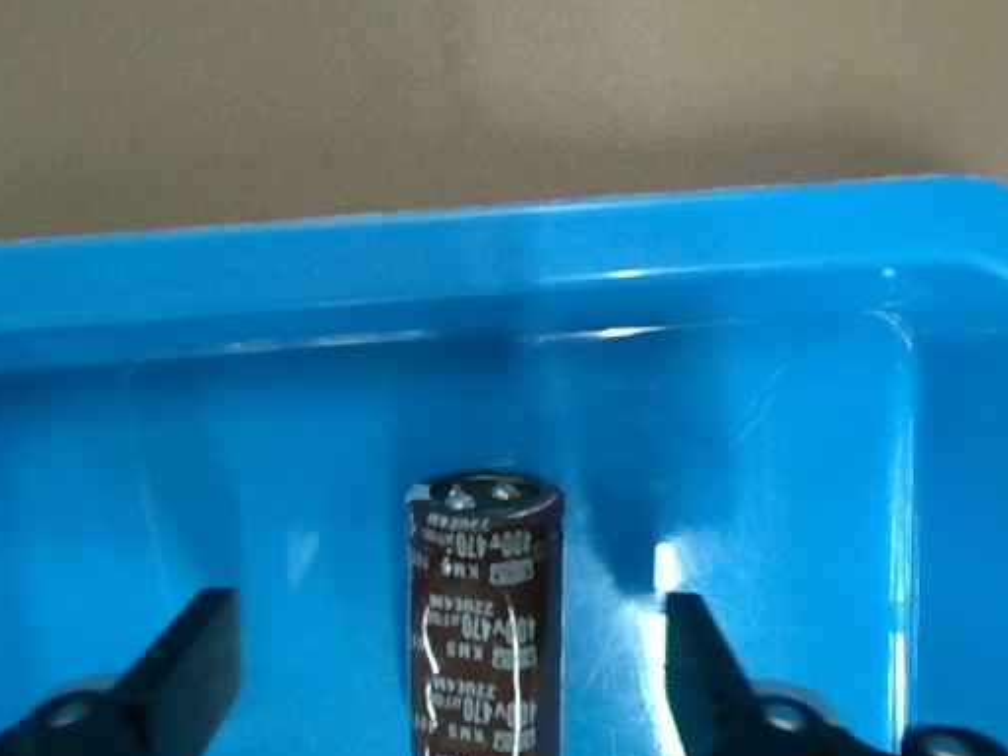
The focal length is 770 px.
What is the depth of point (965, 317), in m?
0.14
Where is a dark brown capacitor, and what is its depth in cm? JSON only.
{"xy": [483, 638], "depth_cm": 13.4}
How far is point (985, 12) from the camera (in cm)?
14.9
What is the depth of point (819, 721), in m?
0.10
